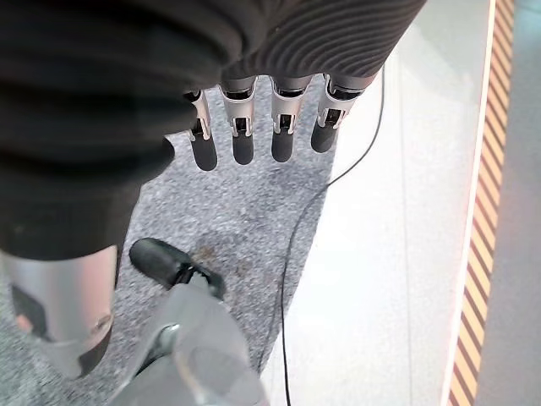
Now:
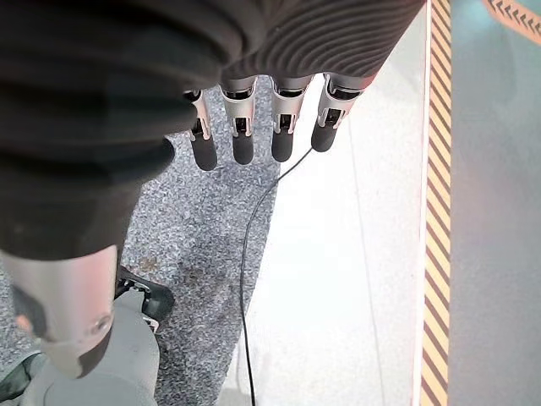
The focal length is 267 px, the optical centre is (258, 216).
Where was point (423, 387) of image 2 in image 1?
[451, 400]
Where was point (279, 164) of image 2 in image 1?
[330, 169]
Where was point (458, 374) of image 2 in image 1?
[486, 392]
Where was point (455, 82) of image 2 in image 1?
[512, 99]
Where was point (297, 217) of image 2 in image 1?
[344, 223]
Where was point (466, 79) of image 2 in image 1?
[523, 98]
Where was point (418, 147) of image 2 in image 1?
[469, 162]
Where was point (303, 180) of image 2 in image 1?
[352, 187]
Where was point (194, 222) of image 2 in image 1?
[249, 218]
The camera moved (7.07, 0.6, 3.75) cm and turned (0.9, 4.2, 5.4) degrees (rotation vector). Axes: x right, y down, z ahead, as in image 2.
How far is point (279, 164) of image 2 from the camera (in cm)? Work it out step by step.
Same point in image 1: (330, 169)
Lens distortion: small
Without the rotation = (330, 169) rotated by (-0.9, -4.2, -5.4) degrees = (305, 169)
Shift in x = 305 - 279 = 26 px
Pixels from centre = 305 - 258 = 47 px
Depth = (focal length · move right - pixels from centre · move ahead) / shift = (267 · 7.07 - 47 · 3.75) / 26 = (1887.69 - 176.25) / 26 = 1711.44 / 26 = 65.8 cm
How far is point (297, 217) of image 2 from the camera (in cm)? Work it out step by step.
Same point in image 1: (344, 223)
Lens distortion: small
Without the rotation = (344, 223) rotated by (-0.9, -4.2, -5.4) degrees = (323, 220)
Shift in x = 323 - 297 = 26 px
Pixels from centre = 323 - 258 = 65 px
Depth = (focal length · move right - pixels from centre · move ahead) / shift = (267 · 7.07 - 65 · 3.75) / 26 = (1887.69 - 243.75) / 26 = 1643.94 / 26 = 63.2 cm
